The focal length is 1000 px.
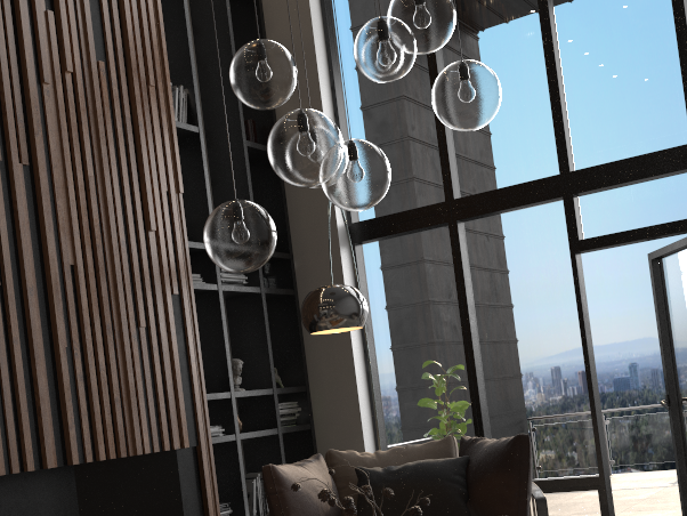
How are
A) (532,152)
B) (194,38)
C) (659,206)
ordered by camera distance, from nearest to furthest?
(659,206)
(532,152)
(194,38)

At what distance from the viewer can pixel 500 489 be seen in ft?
16.4

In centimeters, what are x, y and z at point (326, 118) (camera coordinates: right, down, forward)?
(-5, -42, 312)

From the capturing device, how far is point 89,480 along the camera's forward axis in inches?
229

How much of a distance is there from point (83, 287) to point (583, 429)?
137 inches

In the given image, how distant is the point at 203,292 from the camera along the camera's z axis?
6902 mm

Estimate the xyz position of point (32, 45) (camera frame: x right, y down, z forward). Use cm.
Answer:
(-170, -115, 562)

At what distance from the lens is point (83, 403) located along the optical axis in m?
5.37

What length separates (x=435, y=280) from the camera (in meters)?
7.43

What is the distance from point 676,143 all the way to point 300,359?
3.06 meters

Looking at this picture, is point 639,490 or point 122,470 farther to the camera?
point 639,490

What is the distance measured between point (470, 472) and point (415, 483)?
0.99 feet

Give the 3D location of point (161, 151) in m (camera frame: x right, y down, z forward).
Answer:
(-1.14, -0.66, 6.38)

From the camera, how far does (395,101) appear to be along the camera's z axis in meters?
7.70

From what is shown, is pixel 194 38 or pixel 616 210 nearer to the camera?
pixel 616 210

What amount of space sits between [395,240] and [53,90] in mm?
2909

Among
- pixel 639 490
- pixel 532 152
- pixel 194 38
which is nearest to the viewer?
pixel 532 152

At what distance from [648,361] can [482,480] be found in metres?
19.7

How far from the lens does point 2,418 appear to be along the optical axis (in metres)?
4.90

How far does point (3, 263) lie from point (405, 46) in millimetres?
2911

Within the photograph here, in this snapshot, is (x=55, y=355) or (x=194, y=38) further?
(x=194, y=38)

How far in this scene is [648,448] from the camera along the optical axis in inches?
434

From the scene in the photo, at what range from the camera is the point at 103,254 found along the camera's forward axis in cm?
576
